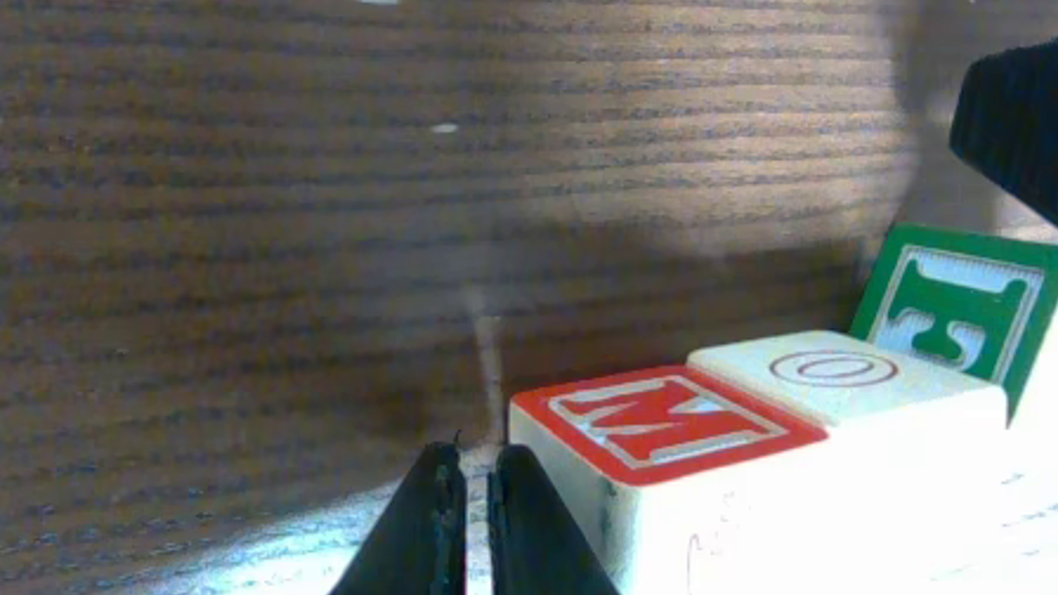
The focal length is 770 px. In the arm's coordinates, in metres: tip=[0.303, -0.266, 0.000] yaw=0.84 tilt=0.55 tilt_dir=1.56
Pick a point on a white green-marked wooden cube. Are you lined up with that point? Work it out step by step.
White green-marked wooden cube: pixel (1004, 308)
Going straight down, the gripper lands at: (441, 455)
Offset right in the image: about 0.075 m
Offset up in the image: about 0.019 m
Image right, in the arm's axes = (cos(yaw), sin(yaw)) = (cos(0.84), sin(0.84)) = (0.667, 0.745)
Image up, in the arm's axes = (-sin(yaw), cos(yaw)) = (-0.745, 0.667)
Move = offset right * image right + offset up * image up = 0.075 * (0.667, 0.745) + 0.019 * (-0.745, 0.667) = (0.036, 0.069) m
New position = tip + move = (0.303, -0.266) + (0.036, 0.069) = (0.339, -0.197) m
Distance to move = sqrt(0.036^2 + 0.069^2) = 0.078 m
Lined up (within 0.02 m)? 0.078 >= 0.02, so no
